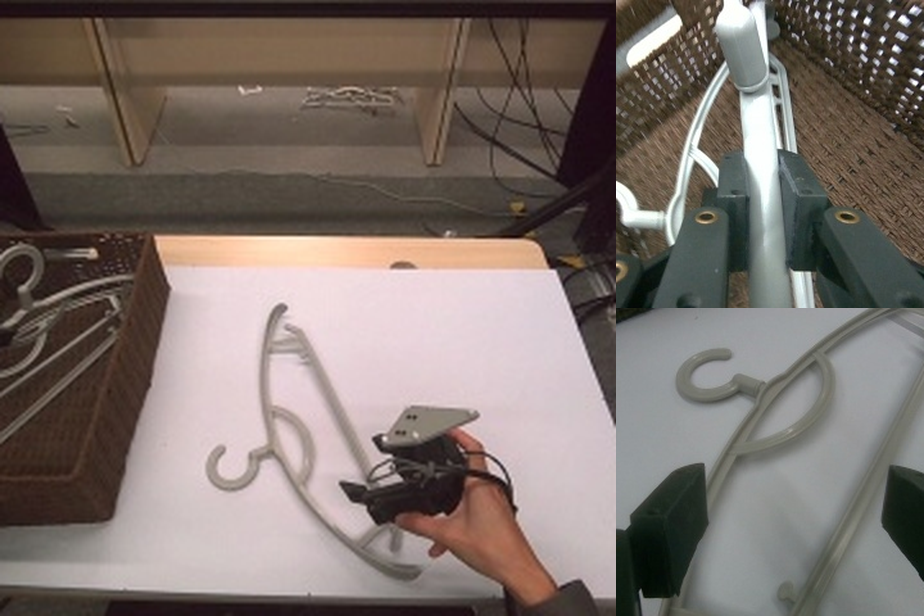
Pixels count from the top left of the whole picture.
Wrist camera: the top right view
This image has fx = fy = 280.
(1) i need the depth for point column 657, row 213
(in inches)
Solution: approx. 8.7 inches
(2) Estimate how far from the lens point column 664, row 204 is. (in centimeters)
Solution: approx. 25.5 centimeters
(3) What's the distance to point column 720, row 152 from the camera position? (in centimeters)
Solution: approx. 26.9 centimeters
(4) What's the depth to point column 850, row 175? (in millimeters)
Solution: approx. 241 millimeters
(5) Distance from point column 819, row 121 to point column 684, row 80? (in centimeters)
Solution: approx. 14.5 centimeters
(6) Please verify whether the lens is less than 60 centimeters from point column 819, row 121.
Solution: yes
